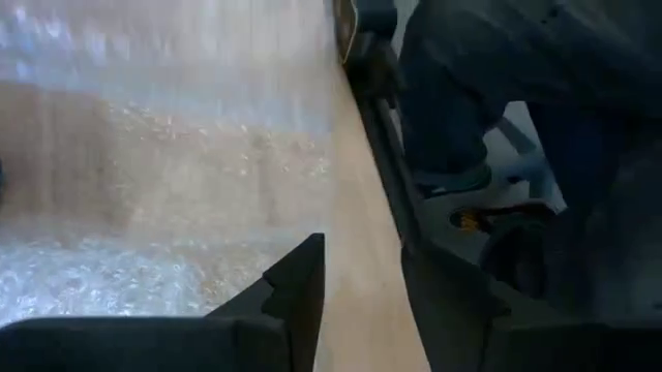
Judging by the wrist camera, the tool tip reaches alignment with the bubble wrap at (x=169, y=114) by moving up.
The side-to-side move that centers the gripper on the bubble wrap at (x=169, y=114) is 12 centimeters to the left.
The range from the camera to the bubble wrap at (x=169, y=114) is 22 centimeters.
